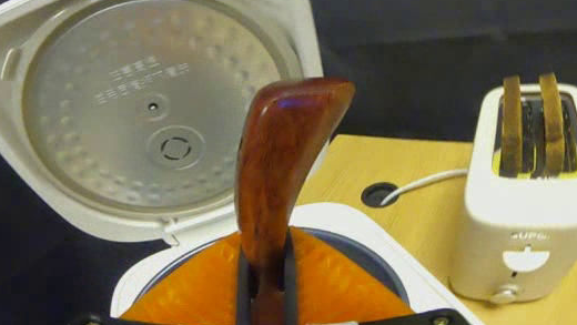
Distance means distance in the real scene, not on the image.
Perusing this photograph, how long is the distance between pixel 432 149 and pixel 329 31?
30.7 centimetres

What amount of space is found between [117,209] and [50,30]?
0.15 metres

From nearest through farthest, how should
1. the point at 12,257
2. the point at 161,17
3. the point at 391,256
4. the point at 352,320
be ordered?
the point at 352,320 < the point at 161,17 < the point at 391,256 < the point at 12,257

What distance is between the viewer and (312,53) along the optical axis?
0.21 metres

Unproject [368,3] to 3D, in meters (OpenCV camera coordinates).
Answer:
(0.145, -0.302, 0.547)

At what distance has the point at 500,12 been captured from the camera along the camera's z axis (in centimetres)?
44.7

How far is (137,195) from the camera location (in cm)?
24.6

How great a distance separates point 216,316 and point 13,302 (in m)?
1.03

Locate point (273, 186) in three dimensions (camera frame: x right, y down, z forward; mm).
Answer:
(-4, 8, 103)

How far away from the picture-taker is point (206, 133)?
0.23 meters

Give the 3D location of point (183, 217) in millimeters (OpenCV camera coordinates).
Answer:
(-80, 52, 271)

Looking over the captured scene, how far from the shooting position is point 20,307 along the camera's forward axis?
71.0cm

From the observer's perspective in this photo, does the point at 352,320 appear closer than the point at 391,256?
Yes

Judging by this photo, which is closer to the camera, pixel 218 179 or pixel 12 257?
pixel 218 179

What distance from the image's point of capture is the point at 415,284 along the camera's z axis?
0.21 metres

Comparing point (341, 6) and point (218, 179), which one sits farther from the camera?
point (341, 6)

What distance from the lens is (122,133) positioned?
21.1 cm

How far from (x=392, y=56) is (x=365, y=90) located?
3.82 inches

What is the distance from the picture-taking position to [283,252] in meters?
0.12

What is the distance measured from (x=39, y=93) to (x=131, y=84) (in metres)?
0.06

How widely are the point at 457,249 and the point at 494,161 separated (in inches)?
3.66

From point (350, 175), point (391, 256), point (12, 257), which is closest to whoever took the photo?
point (391, 256)

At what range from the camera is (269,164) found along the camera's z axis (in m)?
0.10
